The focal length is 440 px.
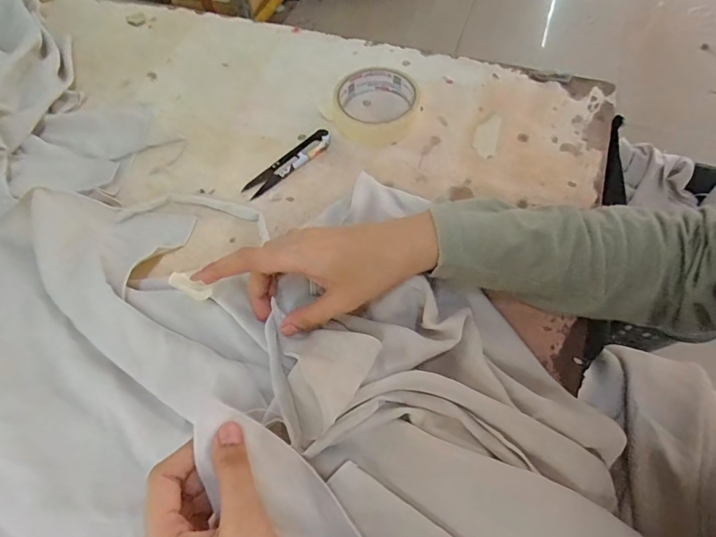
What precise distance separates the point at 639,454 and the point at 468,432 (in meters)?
0.195

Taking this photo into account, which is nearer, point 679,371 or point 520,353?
point 520,353

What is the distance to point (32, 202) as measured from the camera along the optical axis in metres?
0.353

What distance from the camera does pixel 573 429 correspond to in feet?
0.905

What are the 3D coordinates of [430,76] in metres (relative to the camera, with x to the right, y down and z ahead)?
(0.080, -0.212, 0.482)

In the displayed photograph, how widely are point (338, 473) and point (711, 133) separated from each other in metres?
1.817

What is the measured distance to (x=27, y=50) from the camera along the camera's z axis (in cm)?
50.6

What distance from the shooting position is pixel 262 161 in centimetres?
43.8

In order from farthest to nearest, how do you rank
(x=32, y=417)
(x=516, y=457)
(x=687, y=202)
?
(x=687, y=202) > (x=32, y=417) > (x=516, y=457)

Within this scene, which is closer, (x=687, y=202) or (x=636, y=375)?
(x=636, y=375)

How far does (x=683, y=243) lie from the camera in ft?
1.013

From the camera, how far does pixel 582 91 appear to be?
0.459 meters

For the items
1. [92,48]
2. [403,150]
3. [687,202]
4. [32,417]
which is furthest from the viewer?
[687,202]

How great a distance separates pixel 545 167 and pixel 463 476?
29.3 centimetres

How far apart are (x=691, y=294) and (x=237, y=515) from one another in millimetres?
327

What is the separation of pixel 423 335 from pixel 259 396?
0.411 ft

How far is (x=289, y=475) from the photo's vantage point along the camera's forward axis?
259 mm

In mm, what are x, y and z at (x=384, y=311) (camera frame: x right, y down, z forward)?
(20, 33, 335)

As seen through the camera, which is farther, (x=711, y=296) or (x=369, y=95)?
(x=369, y=95)

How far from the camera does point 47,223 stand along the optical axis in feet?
1.166

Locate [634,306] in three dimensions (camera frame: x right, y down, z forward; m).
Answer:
(0.205, 0.028, 0.322)

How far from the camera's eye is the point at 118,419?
1.011 ft

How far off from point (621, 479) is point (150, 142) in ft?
1.765
